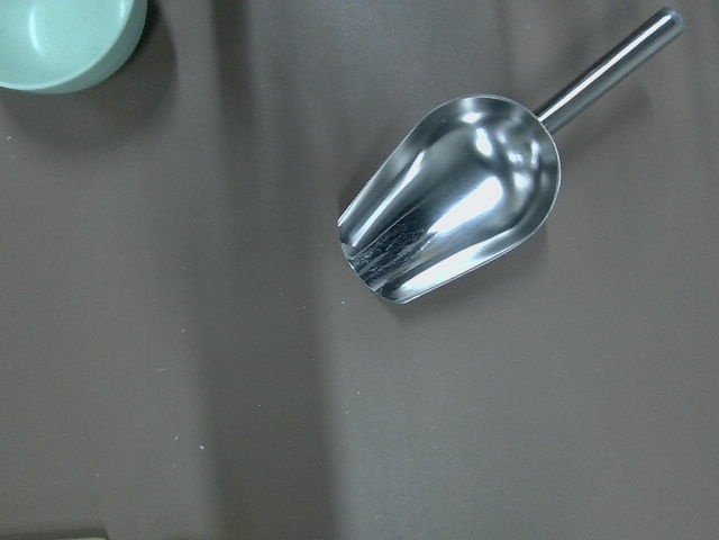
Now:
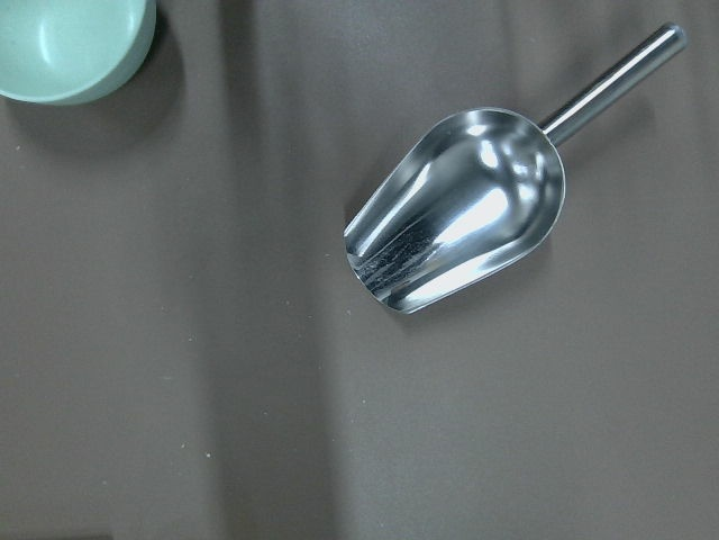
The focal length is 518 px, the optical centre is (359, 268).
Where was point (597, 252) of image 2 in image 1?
[593, 241]
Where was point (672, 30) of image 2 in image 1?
[668, 16]
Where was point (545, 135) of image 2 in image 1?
[540, 122]
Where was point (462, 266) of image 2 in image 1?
[456, 255]
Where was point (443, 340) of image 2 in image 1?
[438, 330]
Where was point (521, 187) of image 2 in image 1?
[516, 175]
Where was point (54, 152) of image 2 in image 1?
[45, 142]
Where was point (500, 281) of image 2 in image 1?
[495, 271]
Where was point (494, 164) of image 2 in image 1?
[489, 152]
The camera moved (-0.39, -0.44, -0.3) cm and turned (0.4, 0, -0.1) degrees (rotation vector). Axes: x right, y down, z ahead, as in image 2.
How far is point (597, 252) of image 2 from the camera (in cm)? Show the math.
Same point in image 1: (593, 241)
Lens distortion: small
Corrected for the turn = (593, 241) rotated by (-0.4, 0, 0.1) degrees = (593, 245)
Parallax in y = 245 - 252 = -7 px, too small to triangulate
Depth by eye: about 35.0 cm
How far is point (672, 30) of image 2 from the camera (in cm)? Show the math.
Same point in image 1: (668, 16)
Lens distortion: small
Corrected for the turn = (668, 16) rotated by (-0.4, 0, 0.1) degrees = (667, 21)
Parallax in y = 21 - 30 = -9 px, too small to triangulate
Depth by eye: about 28.9 cm
